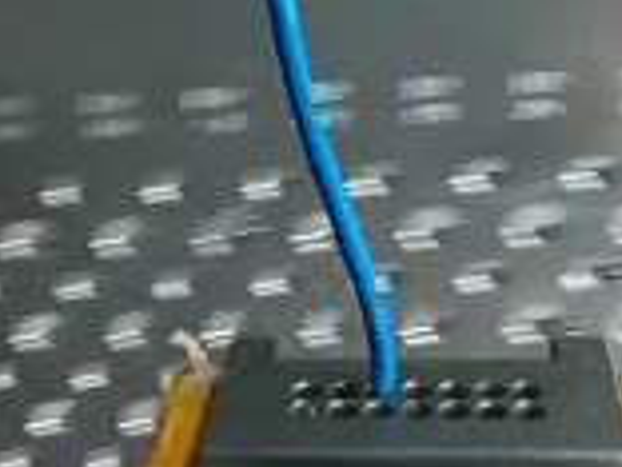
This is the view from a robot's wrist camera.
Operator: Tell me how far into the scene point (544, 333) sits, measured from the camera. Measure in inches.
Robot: around 9.0 inches
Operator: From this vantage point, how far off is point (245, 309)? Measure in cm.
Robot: around 23.8 centimetres
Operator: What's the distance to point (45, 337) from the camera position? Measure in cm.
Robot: around 24.9 centimetres
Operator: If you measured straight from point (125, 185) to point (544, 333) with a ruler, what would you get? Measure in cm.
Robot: around 8.5 centimetres
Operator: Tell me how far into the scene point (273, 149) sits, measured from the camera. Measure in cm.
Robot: around 22.5 centimetres
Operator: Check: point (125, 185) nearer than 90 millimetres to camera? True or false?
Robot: false
